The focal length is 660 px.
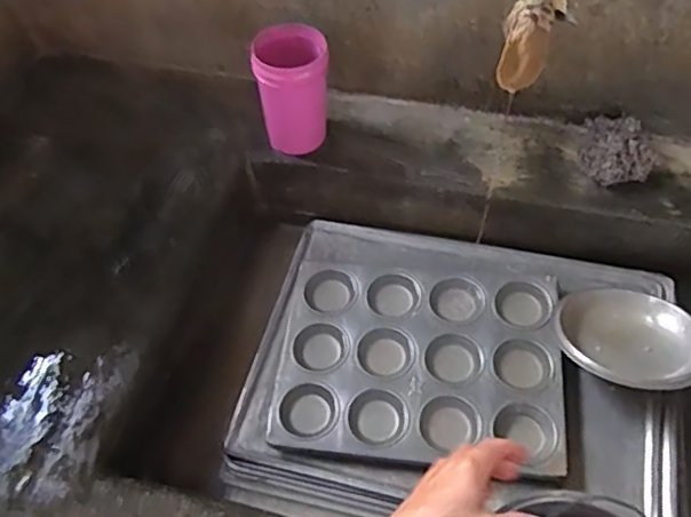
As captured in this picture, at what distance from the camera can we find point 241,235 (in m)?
0.834

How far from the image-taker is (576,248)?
32.52 inches

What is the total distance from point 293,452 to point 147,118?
47.4cm

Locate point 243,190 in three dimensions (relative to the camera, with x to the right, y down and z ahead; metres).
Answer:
(-0.130, -0.086, 0.842)

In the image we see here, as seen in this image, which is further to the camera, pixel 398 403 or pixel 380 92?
pixel 380 92

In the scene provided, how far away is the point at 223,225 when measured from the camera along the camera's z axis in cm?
80.0

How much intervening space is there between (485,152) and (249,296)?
1.172 ft

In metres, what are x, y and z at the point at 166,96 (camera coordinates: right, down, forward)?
(-0.242, -0.219, 0.896)

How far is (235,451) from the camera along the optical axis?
2.379 feet

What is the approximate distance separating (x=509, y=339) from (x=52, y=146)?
619 mm

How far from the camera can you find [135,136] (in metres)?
0.861

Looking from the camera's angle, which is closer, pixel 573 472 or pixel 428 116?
pixel 573 472

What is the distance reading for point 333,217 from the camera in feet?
2.932

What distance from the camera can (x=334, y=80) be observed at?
88.4 centimetres

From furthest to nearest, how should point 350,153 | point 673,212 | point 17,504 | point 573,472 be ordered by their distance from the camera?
point 350,153 → point 673,212 → point 573,472 → point 17,504

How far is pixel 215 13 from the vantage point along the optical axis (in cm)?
85.4

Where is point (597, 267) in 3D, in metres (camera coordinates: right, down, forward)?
(0.312, 0.011, 0.820)

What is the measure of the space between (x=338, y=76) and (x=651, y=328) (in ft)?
1.625

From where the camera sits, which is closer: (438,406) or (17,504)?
(17,504)

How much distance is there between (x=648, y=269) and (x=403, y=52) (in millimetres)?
407

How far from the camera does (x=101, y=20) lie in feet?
2.972

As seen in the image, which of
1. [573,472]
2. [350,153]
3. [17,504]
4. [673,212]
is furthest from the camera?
[350,153]

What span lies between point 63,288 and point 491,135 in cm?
54.9
